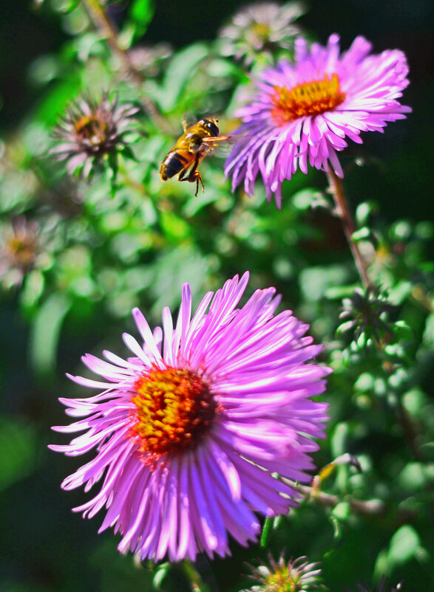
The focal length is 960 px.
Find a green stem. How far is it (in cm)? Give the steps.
Position in the image: (347, 223)
Opposite edges: (330, 170), (367, 286)
Apparent size = √((367 - 330)² + (286 - 170)²) = 122 px
Actual size ≈ 1.9 cm
Depth = focal length · actual size / apparent size = 960 · 1.9 / 122 = 15.0 cm
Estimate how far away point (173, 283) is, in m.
0.20
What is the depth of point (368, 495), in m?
0.16
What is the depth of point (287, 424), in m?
0.12
